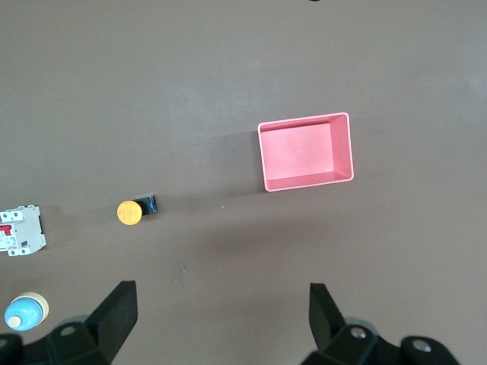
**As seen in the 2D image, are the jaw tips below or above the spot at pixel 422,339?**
above

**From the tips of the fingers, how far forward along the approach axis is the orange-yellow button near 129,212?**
0.292 metres

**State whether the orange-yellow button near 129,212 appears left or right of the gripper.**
left

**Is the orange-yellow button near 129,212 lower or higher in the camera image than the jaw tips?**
higher

